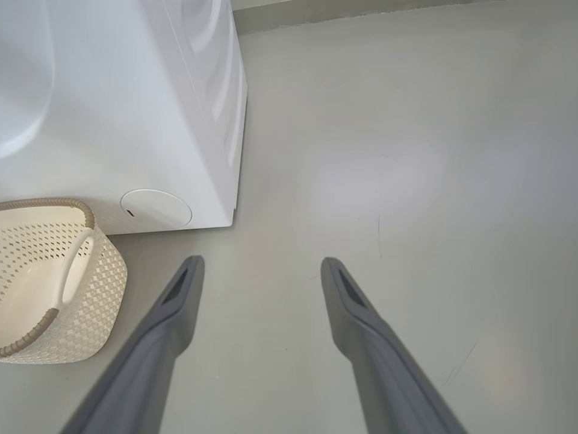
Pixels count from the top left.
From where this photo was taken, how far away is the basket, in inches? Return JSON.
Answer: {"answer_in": 18.5}
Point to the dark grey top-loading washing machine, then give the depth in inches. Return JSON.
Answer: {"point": null, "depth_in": null}
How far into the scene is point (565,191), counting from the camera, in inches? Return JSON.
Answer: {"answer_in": 20.0}
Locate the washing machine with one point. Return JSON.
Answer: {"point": [109, 120]}
